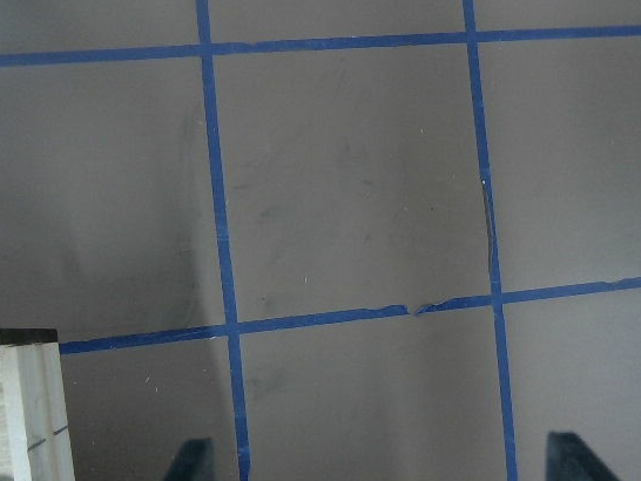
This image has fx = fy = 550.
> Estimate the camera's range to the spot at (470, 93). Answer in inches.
Approximately 19.3 in.
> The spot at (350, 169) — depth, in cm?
Approximately 47.8 cm.
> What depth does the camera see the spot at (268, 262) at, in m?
Approximately 0.470 m.
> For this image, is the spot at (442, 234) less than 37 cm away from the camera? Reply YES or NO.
NO.
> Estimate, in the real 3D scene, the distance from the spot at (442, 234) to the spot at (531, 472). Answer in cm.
Approximately 23.6 cm.
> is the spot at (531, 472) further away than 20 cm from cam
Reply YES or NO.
YES.
